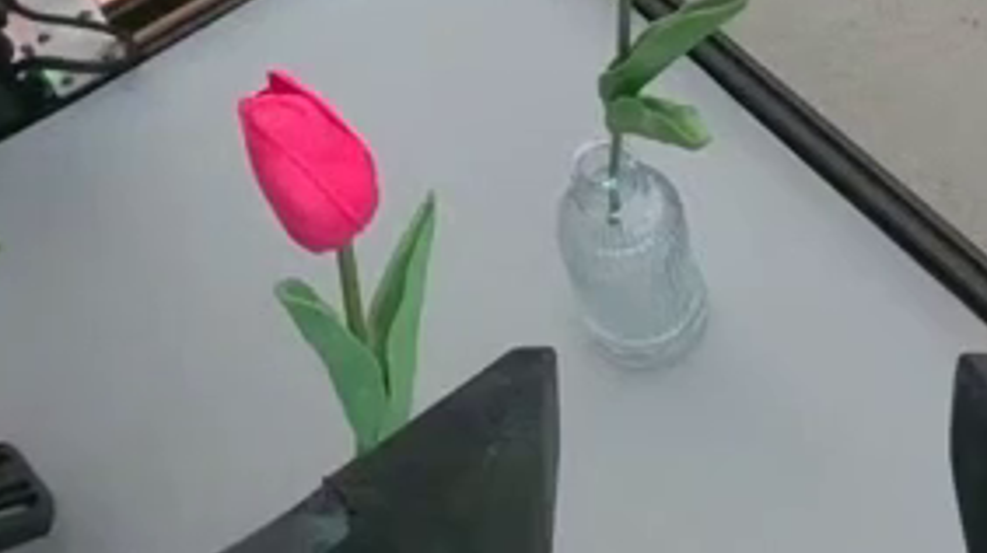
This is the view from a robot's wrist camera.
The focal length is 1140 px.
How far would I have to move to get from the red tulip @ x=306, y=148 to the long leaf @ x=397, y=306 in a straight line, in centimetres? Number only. 5.5
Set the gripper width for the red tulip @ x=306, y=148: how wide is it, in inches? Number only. 1.0
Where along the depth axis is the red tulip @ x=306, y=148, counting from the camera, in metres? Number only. 0.278
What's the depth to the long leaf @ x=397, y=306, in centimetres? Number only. 31.2
